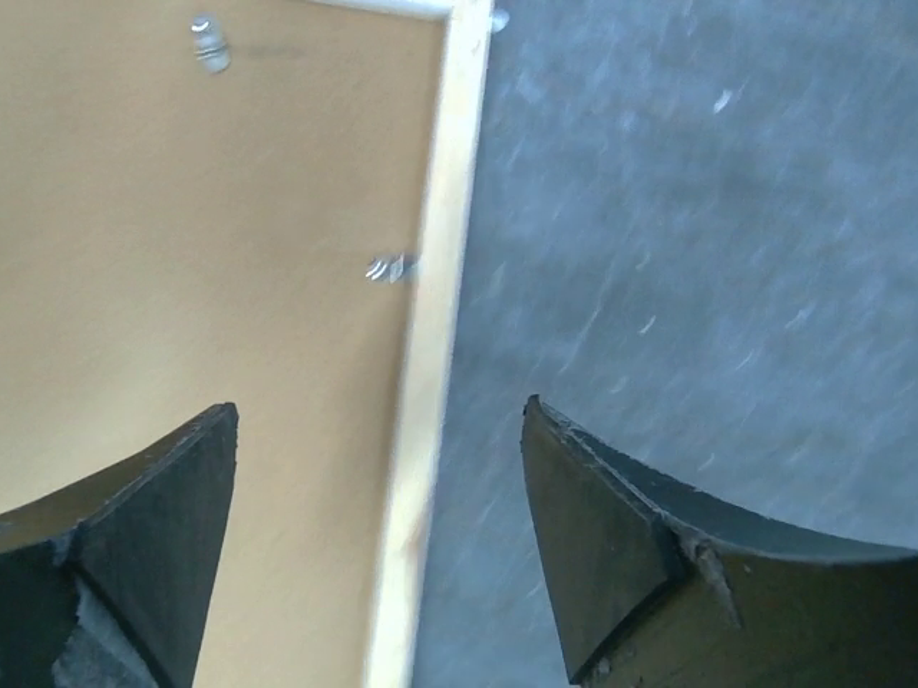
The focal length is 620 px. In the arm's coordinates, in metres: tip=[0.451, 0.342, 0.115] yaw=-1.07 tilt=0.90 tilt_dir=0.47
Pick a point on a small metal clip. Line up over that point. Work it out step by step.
Small metal clip: at (204, 29)
Going straight down, the gripper lands at: (372, 392)
Error right in the picture ≈ -0.063 m
Error up in the picture ≈ 0.136 m
Picture right, in the arm's axes = (cos(yaw), sin(yaw)) = (cos(-1.07), sin(-1.07)) = (0.480, -0.877)
Picture up, in the arm's axes = (-sin(yaw), cos(yaw)) = (0.877, 0.480)
Move = error right × picture right + error up × picture up = -0.063 × (0.480, -0.877) + 0.136 × (0.877, 0.480) = (0.089, 0.121) m
Goal = tip + move = (0.451, 0.342) + (0.089, 0.121) = (0.540, 0.463) m
Distance to move = √(0.089² + 0.121²) = 0.150 m
Lined up before moving (within 0.02 m)? 0.150 ≥ 0.02, so no
